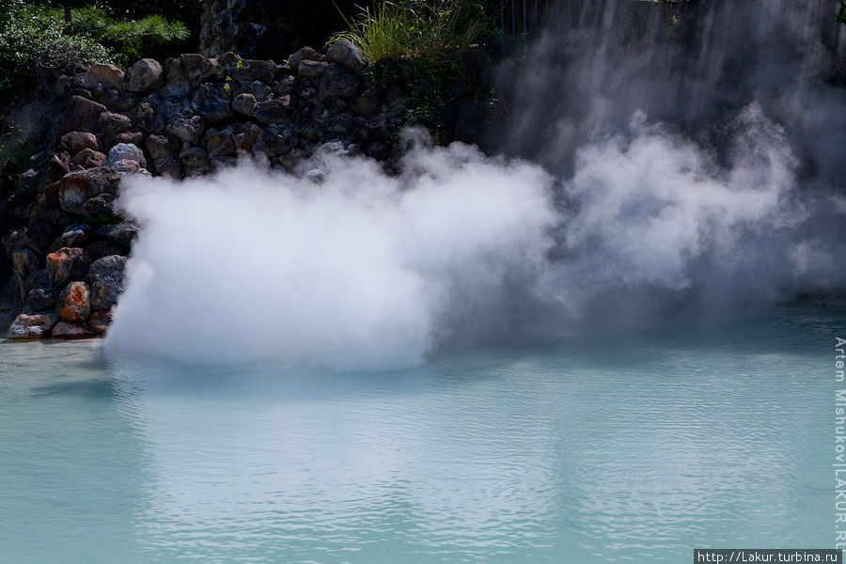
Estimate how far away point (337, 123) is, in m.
8.867
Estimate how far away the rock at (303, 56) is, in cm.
922.7
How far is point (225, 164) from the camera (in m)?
8.805
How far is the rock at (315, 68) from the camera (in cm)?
908.6
